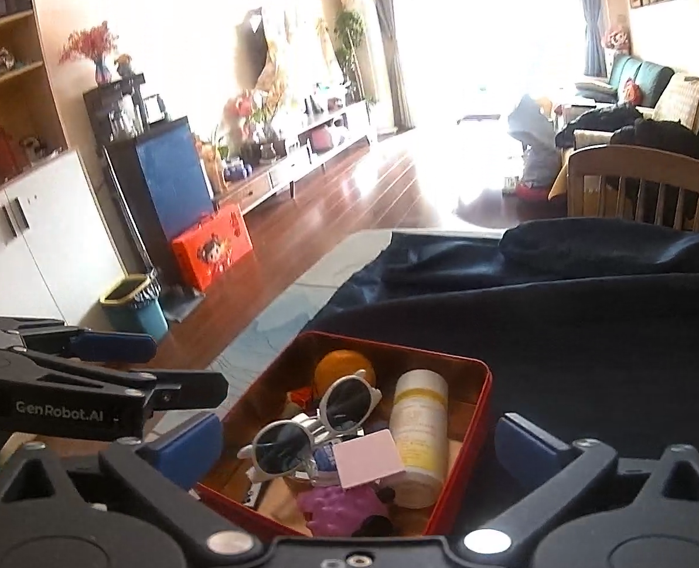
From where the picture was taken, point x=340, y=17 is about 3.9 meters away.
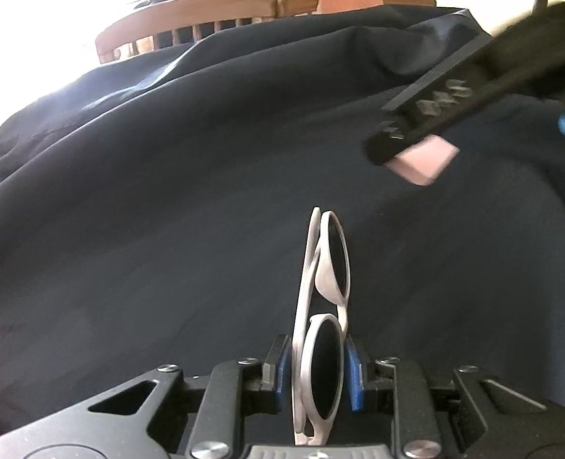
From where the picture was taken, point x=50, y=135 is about 0.3 meters away.
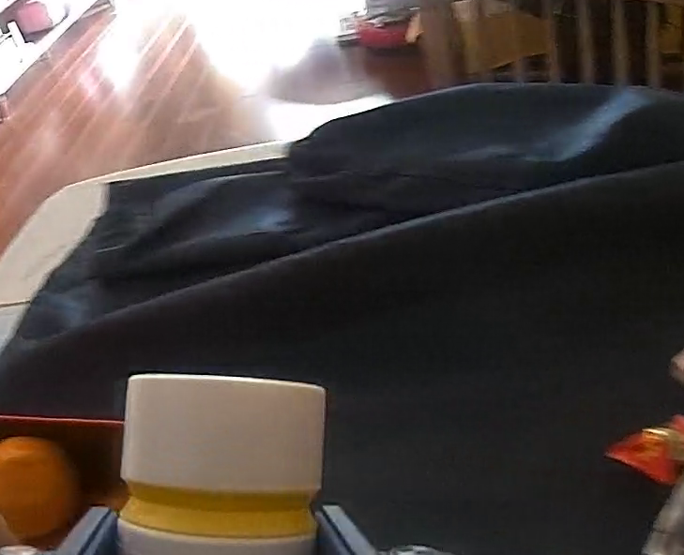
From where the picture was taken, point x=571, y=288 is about 0.4 meters away.
